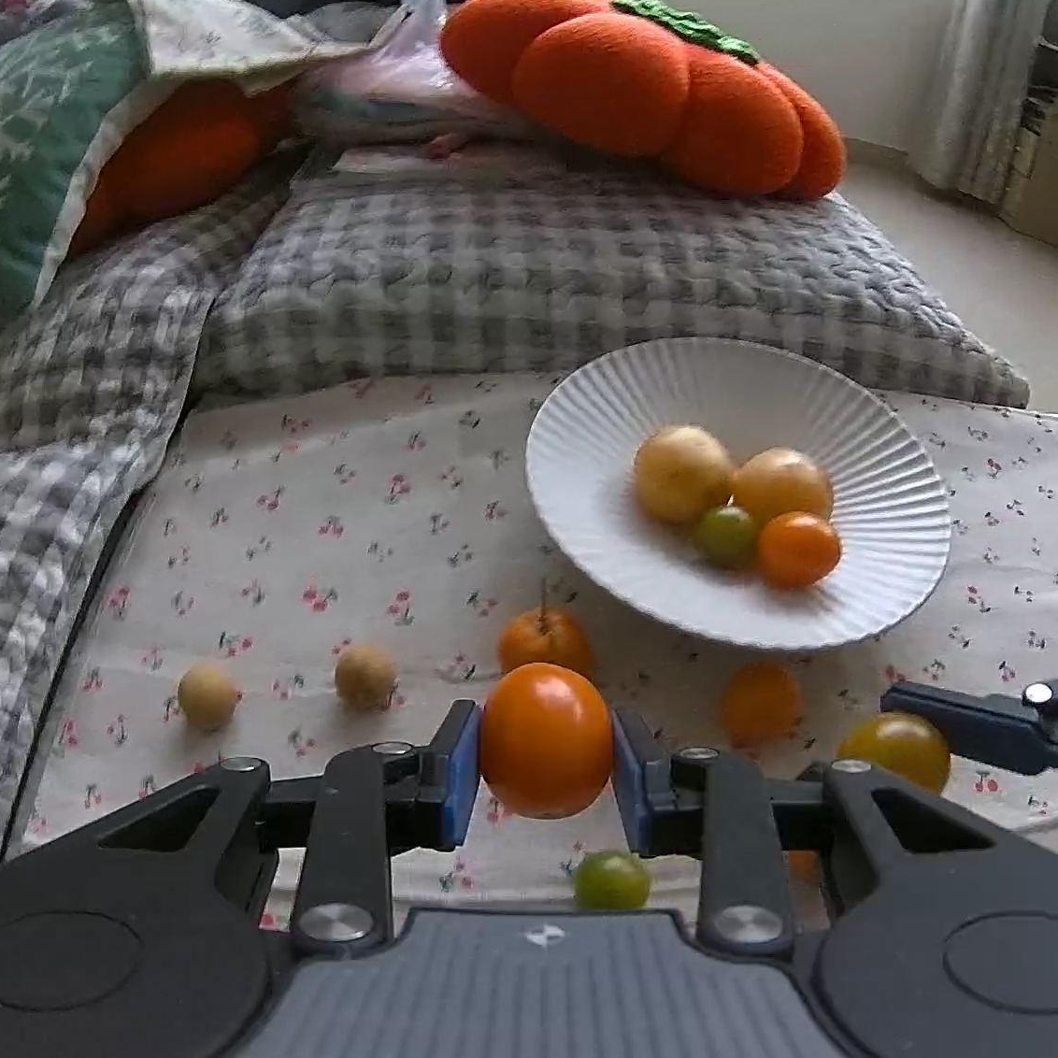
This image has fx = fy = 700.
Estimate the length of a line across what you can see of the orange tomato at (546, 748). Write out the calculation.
Physical size: about 3.4 cm
Endpoints: (546, 663), (546, 819)
Size in the image = 819 - 663 = 156 px
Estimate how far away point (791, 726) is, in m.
0.284
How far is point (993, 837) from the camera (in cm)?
6.6
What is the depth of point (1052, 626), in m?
0.319
